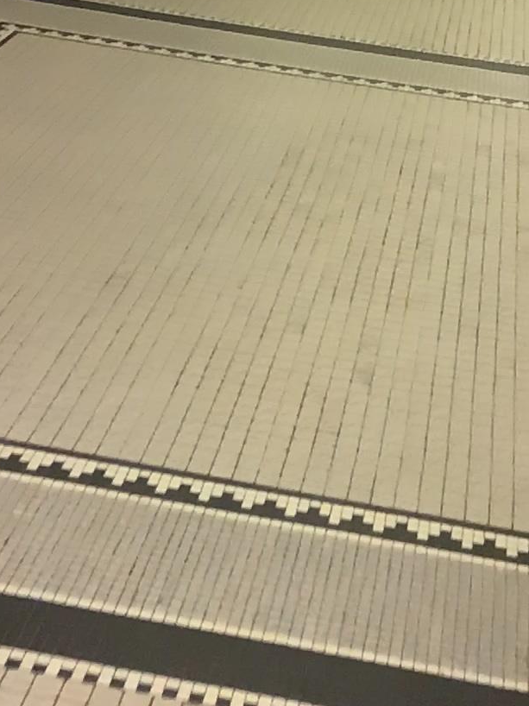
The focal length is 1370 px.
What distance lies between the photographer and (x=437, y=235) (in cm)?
364

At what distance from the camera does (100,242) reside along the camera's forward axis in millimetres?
3403

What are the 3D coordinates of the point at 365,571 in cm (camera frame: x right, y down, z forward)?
(17, 38, 236)

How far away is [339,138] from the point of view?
4244mm

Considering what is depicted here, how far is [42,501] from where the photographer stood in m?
2.44

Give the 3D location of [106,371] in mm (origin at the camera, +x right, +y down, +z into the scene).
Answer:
(-326, 38, 2851)

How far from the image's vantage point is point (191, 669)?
2.11m

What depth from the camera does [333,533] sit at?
245 centimetres

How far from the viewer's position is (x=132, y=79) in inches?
178

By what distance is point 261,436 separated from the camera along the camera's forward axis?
269 cm

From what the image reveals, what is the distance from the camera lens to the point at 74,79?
14.6 feet
